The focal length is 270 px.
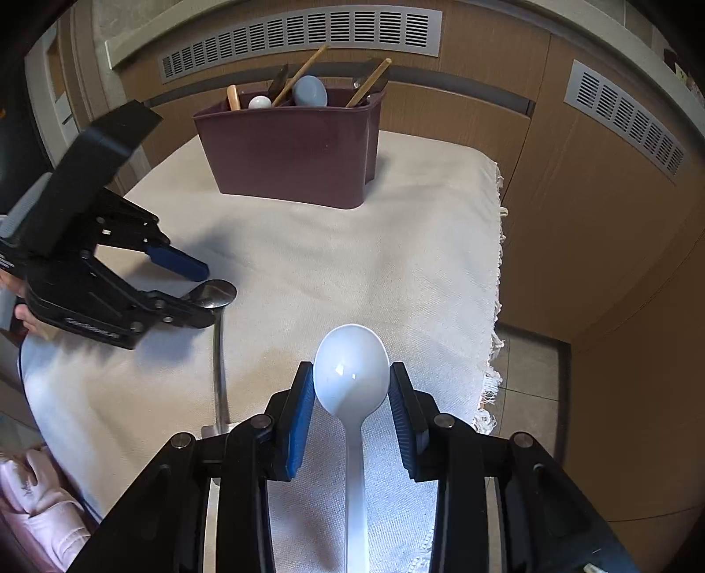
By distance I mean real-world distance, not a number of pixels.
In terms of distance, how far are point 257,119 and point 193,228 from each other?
0.132 metres

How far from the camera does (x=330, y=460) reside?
13.2 centimetres

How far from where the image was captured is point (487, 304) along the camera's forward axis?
0.193m

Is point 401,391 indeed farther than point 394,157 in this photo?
No

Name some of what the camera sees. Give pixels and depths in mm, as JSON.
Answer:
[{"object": "maroon utensil holder", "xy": [290, 149], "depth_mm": 211}, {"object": "grey spoon", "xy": [310, 90], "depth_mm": 208}, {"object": "white plastic spoon", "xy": [351, 370], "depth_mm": 115}]

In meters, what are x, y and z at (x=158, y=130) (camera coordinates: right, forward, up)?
(-0.517, 0.484, 0.453)

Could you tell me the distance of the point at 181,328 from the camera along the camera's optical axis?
18.2 centimetres

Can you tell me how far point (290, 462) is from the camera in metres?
0.067

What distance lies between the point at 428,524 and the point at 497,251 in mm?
227

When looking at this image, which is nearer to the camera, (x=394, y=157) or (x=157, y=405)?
(x=157, y=405)

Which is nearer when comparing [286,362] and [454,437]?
[454,437]

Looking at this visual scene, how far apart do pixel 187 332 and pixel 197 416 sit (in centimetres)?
6.7

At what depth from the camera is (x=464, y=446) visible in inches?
2.48

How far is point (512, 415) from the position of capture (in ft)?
1.984

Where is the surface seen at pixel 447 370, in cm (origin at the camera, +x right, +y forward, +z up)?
(6.0, 16.0, -4.5)

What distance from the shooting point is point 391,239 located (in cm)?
22.7

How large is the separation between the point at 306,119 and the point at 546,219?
0.441 meters

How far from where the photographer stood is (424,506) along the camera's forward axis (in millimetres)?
113
